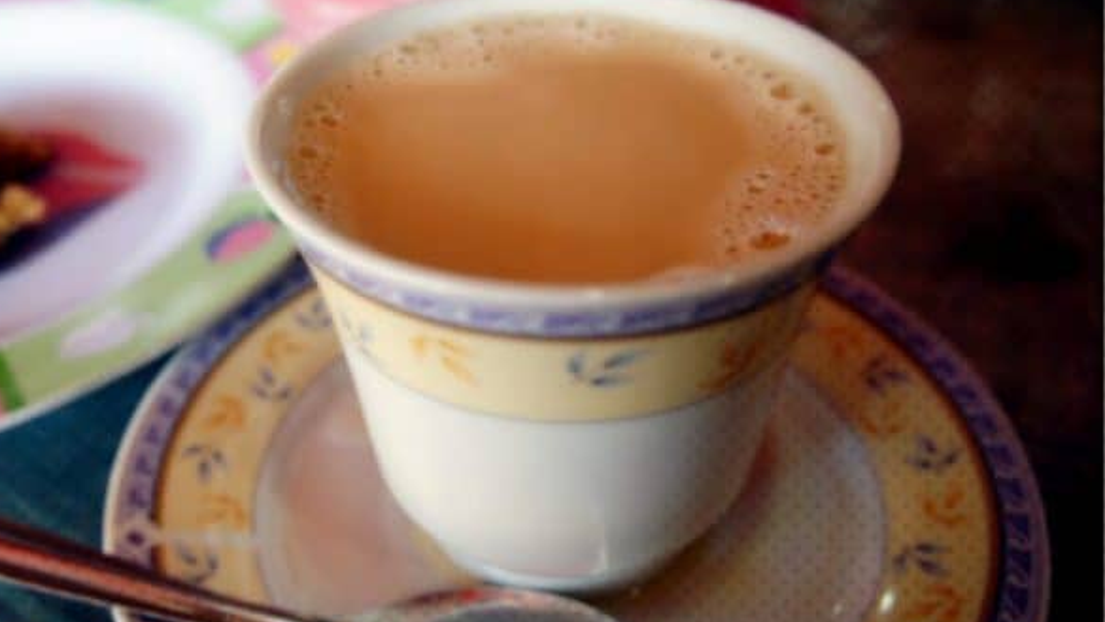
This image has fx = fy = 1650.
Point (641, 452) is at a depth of 229 mm.
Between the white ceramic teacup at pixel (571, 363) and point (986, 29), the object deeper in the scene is point (986, 29).
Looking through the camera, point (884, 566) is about 245 mm away.
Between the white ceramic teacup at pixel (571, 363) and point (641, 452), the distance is 23 mm.
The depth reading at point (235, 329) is 291 mm.
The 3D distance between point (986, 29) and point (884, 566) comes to 172 mm.
